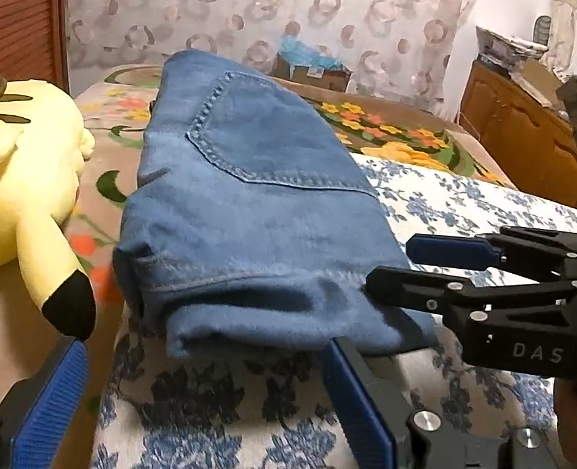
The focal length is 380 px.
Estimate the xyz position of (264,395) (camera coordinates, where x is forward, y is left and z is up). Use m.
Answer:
(0.173, 0.009, -0.076)

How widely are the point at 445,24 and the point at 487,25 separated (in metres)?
0.33

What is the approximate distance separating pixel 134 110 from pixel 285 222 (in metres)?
0.78

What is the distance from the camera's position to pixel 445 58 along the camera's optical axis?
74.49 inches

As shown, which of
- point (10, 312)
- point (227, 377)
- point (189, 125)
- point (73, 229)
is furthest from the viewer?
point (73, 229)

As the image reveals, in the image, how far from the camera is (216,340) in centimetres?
13.5

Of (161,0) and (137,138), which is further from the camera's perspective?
(161,0)

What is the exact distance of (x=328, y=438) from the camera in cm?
16.3

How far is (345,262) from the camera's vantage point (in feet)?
0.65

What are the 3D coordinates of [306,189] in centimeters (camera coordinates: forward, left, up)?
(24.2, -1.2, 2.8)

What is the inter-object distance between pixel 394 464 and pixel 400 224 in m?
0.25

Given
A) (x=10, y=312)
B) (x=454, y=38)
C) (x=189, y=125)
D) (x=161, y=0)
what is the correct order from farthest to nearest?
(x=454, y=38) > (x=161, y=0) > (x=10, y=312) > (x=189, y=125)

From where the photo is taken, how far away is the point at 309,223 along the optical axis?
0.22 m

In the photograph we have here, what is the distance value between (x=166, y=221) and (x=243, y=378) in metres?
0.08

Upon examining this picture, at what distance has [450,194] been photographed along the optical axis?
37.4 cm

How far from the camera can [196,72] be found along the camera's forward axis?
0.917 ft

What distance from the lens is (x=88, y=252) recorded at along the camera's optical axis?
472 millimetres

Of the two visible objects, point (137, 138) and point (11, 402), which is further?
point (137, 138)

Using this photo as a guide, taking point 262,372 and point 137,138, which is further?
point 137,138

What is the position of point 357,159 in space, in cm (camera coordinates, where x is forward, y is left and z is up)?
(37.7, -7.1, 7.4)

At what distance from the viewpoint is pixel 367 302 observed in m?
0.17

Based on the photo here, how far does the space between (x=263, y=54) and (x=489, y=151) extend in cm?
131.1

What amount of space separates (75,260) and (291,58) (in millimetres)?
1682
